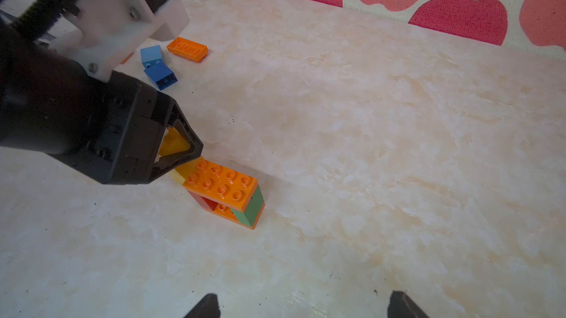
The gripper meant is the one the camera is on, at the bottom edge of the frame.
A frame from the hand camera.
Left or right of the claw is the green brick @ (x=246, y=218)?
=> Left.
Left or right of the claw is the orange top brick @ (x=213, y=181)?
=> Left.
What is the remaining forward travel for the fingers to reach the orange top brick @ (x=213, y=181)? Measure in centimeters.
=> Approximately 12.6 centimeters.
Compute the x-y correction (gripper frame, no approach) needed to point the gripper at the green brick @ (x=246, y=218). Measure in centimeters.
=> Left by 5.7 centimeters, down by 4.2 centimeters.
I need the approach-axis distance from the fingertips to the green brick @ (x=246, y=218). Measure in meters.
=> Approximately 0.120 meters.
